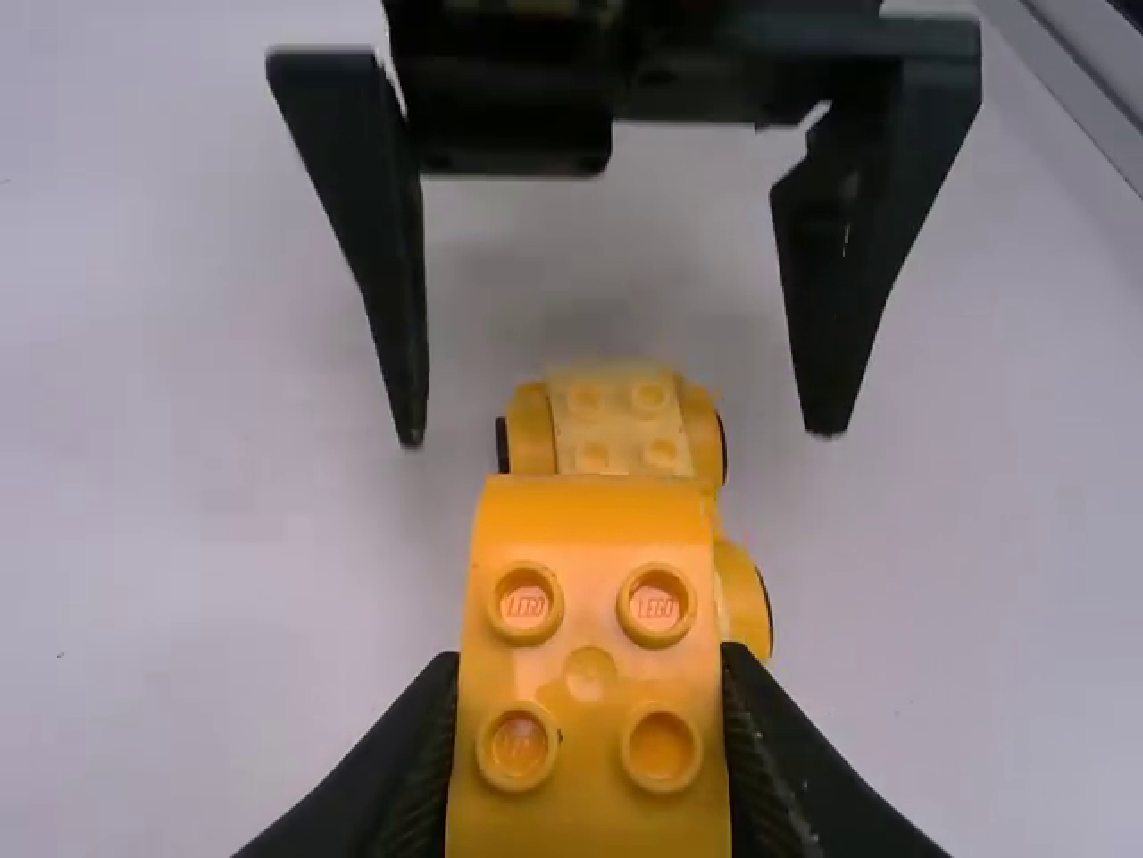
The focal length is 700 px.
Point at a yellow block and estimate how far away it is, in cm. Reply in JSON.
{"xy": [590, 755], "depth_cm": 7.8}
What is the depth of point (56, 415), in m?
0.207
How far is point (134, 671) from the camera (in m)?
0.171
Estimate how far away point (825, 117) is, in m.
0.167
